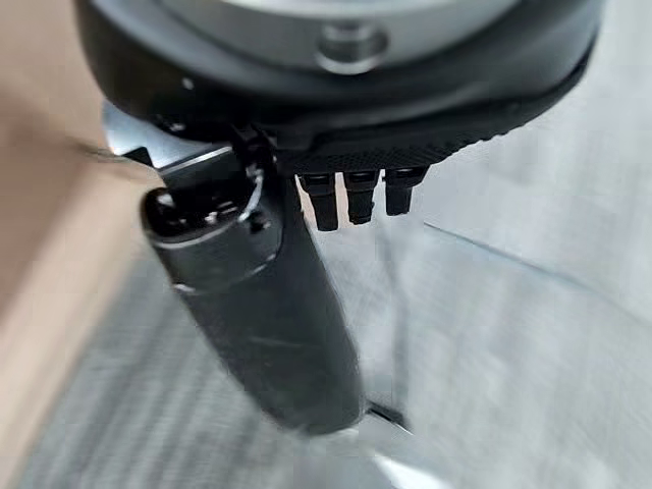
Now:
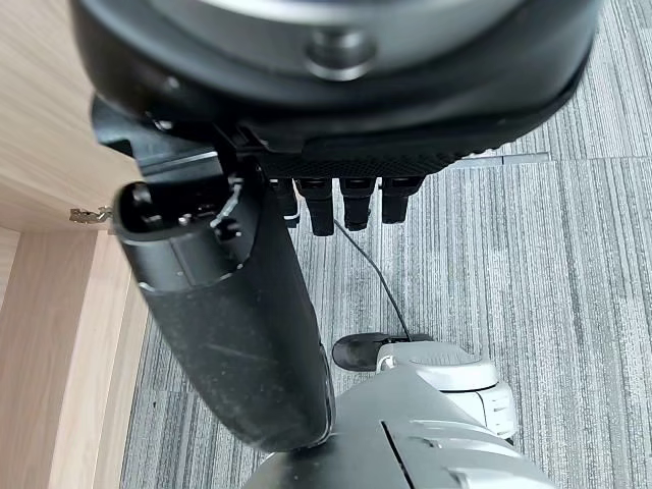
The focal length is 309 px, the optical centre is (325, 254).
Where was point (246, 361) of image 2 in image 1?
on the gripper
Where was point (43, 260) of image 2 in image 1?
out of view
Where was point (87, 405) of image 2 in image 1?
out of view
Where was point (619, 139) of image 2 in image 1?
[585, 279]
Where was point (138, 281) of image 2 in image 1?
on the gripper
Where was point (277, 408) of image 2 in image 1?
on the gripper
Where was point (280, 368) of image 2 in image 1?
on the gripper
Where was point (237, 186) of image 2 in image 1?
on the gripper
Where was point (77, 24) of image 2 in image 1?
on the gripper
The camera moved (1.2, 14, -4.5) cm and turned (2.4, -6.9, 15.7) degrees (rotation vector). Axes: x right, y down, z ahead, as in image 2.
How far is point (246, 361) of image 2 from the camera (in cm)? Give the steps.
Same point in image 1: it moves with the camera, so can't triangulate
Estimated depth ≈ 6.7 cm
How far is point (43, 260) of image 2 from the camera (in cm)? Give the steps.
Same point in image 1: out of view, so can't triangulate
Estimated depth ≈ 63.4 cm
